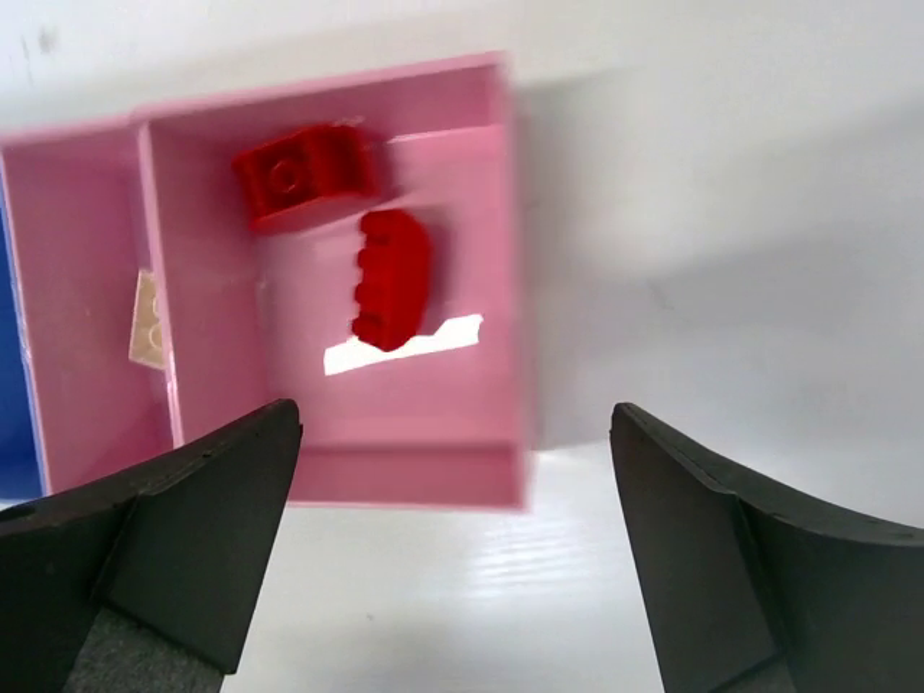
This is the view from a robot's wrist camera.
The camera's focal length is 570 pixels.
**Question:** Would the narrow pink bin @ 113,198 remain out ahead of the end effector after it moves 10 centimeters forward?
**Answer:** Yes.

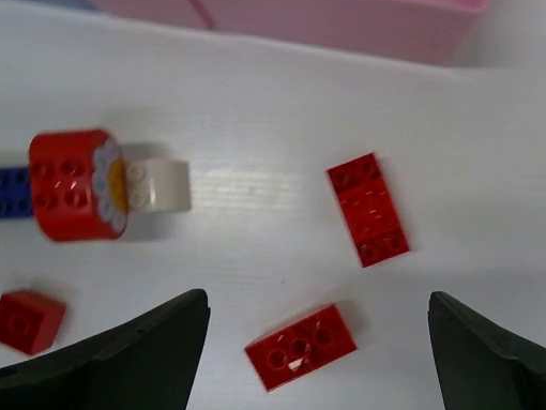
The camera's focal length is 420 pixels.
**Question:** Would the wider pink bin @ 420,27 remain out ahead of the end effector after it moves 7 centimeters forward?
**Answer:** Yes.

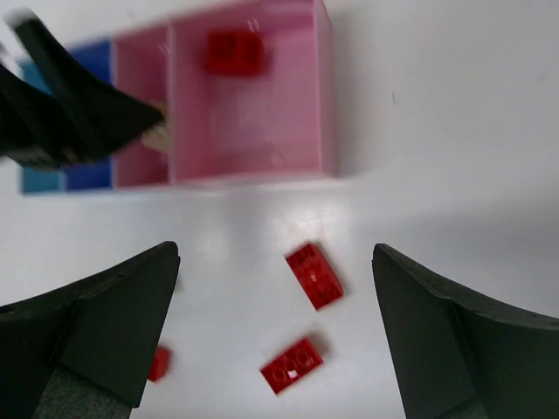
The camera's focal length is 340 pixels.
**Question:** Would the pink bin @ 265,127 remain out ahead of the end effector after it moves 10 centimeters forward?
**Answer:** Yes.

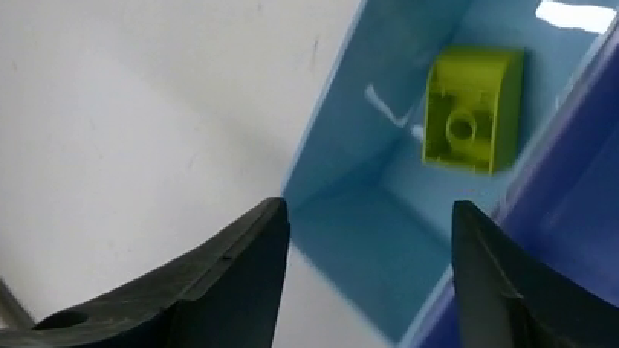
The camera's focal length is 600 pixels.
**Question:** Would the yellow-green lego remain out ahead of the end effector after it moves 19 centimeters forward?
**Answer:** No.

